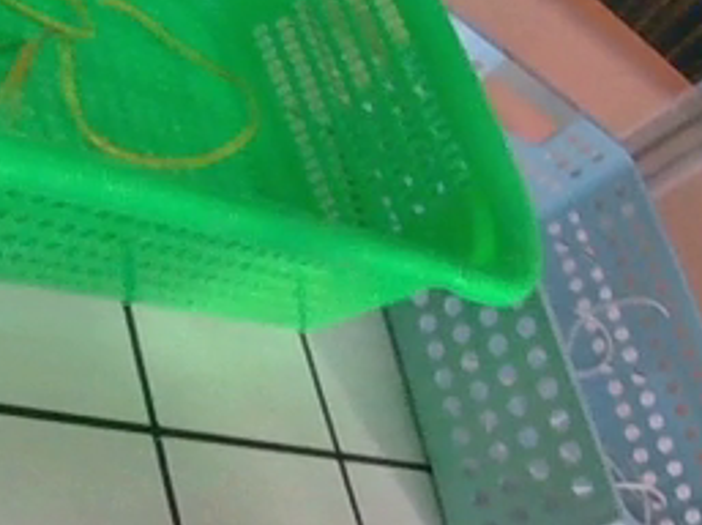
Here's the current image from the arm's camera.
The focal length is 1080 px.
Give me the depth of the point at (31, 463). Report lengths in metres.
0.314 metres
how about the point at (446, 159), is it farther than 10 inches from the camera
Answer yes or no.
yes
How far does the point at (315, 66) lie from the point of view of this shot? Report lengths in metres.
0.520 metres
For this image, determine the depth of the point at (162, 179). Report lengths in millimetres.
270 millimetres
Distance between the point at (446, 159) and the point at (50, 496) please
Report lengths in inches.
9.4 inches
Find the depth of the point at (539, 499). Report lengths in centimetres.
43.8 centimetres
